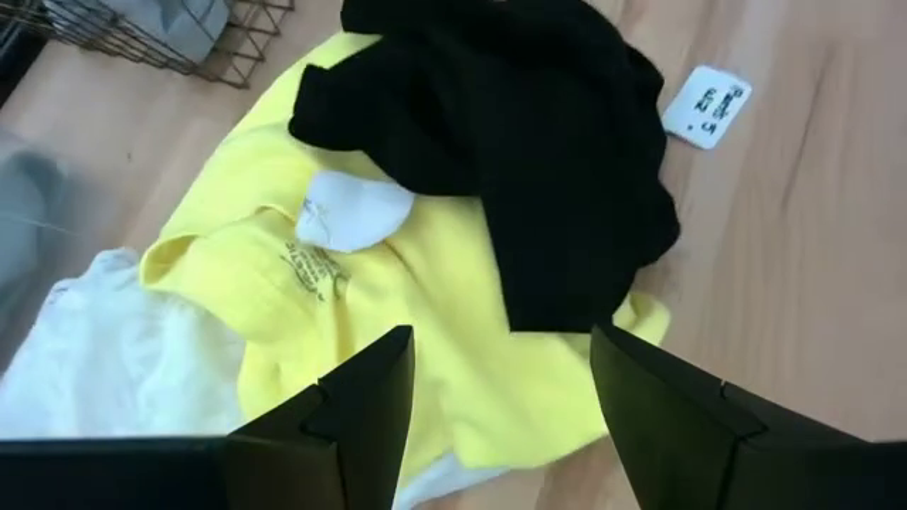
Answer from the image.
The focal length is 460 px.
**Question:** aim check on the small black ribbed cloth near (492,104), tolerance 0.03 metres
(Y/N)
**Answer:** N

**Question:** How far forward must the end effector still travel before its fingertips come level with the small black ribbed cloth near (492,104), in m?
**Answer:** 0.089 metres

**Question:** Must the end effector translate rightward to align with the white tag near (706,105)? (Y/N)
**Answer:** Y

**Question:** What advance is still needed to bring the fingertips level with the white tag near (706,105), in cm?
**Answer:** 18.6 centimetres

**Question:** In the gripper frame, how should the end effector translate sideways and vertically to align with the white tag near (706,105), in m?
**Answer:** 0.135 metres right and 0.049 metres up

